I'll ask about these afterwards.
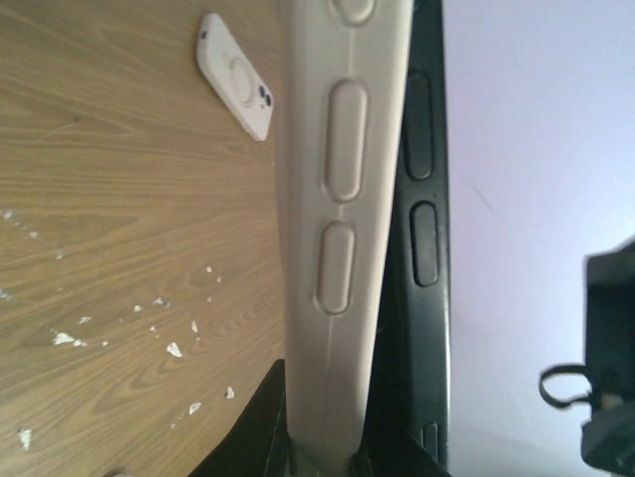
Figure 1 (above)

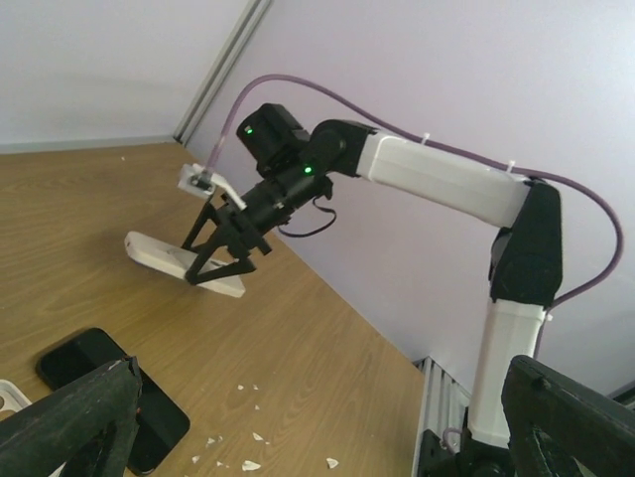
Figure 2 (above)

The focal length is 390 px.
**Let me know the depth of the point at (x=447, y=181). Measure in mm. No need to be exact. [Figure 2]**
422

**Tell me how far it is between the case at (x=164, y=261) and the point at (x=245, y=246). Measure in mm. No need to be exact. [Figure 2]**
97

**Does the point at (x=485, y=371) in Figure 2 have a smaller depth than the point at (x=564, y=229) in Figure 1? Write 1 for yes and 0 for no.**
1

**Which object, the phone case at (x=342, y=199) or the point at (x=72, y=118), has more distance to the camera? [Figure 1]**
point at (x=72, y=118)

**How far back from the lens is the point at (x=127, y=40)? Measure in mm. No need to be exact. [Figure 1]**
311

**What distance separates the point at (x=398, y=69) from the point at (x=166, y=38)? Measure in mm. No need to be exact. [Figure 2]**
400

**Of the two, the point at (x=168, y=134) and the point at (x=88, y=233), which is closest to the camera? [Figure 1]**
point at (x=88, y=233)

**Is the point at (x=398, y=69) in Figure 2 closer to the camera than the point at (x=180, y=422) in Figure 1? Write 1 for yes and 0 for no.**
0

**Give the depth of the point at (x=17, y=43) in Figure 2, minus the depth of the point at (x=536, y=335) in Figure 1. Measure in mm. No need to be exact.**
-258

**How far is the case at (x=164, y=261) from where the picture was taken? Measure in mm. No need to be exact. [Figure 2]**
451

